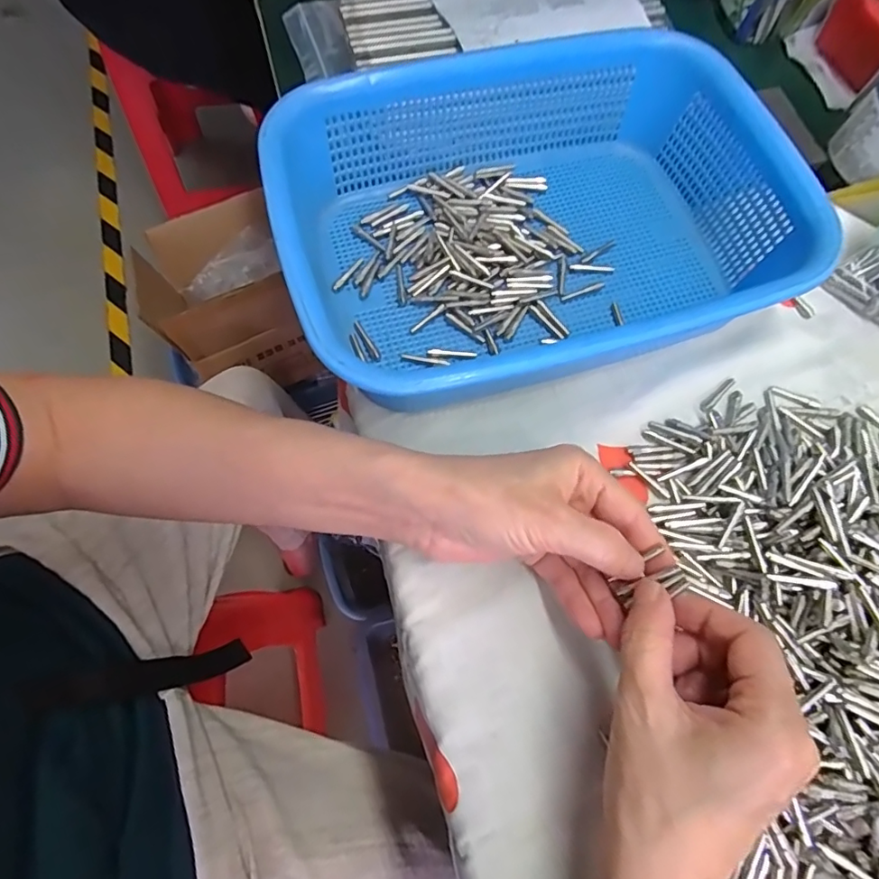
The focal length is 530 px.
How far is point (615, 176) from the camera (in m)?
0.286
